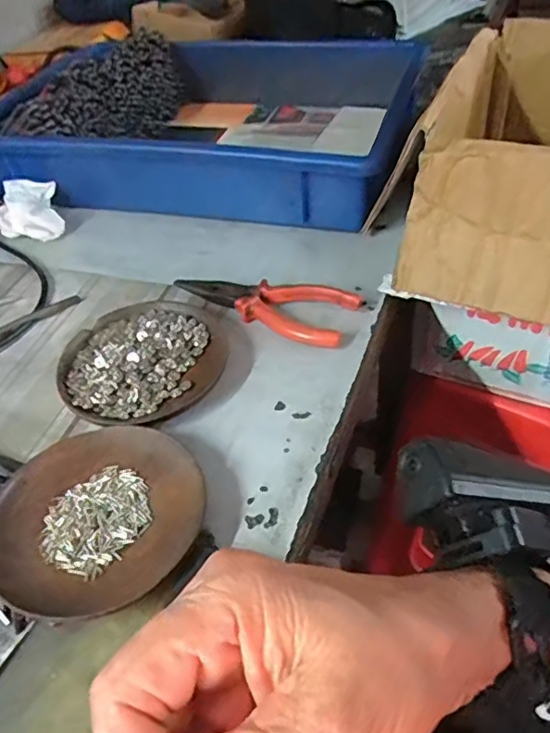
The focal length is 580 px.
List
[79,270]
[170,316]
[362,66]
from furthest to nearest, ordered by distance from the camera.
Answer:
[362,66]
[79,270]
[170,316]

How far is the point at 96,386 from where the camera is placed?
0.38 metres

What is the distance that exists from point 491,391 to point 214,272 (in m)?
0.28

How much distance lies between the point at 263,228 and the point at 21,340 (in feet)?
0.74

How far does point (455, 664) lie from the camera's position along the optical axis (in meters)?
0.17

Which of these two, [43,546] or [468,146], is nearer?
[43,546]

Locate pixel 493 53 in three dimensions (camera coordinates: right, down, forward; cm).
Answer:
(20.0, -28.8, 52.8)

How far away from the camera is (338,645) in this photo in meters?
0.16

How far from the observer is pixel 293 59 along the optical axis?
673 mm

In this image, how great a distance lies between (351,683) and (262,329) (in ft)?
0.96

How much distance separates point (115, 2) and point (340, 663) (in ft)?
2.99

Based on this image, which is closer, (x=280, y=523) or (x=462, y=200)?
(x=280, y=523)

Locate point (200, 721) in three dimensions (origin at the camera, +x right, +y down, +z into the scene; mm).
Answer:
(-22, 103, 166)

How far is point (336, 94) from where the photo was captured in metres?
0.69

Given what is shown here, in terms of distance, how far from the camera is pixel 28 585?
0.928 ft

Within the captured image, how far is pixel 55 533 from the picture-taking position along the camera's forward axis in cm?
30.8

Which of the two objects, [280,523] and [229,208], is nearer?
[280,523]

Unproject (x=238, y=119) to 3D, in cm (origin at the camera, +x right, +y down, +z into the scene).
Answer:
(-4.4, -29.9, 69.6)

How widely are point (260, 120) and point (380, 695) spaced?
669 millimetres

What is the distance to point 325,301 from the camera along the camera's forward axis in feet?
1.40

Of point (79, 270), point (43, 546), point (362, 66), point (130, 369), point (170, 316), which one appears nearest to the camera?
point (43, 546)

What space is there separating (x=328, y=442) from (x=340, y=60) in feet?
1.63

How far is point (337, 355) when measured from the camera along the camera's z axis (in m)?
0.40
